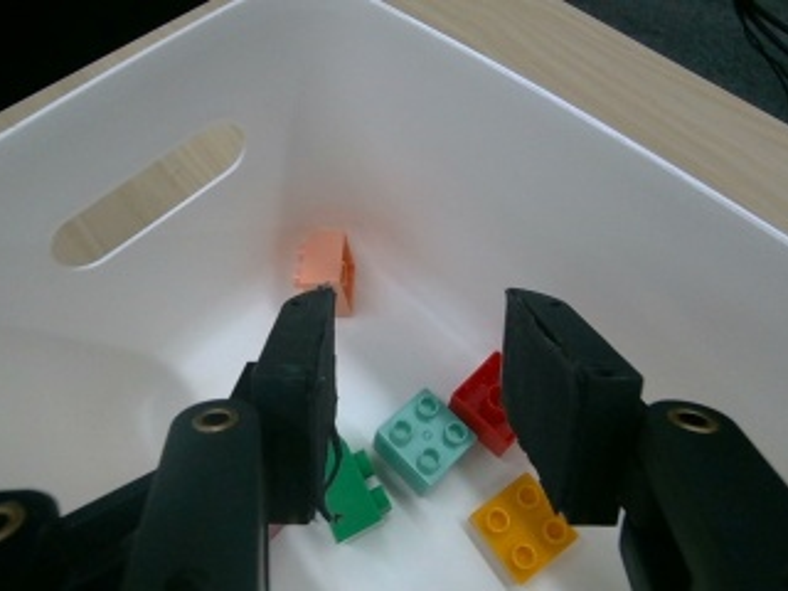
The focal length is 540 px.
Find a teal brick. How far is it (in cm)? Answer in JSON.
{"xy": [422, 439], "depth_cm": 22.8}
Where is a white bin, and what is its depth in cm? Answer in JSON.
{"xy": [30, 360], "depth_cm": 19.4}
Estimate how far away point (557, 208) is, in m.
0.174
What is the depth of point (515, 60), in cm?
37.2
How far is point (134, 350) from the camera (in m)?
0.247
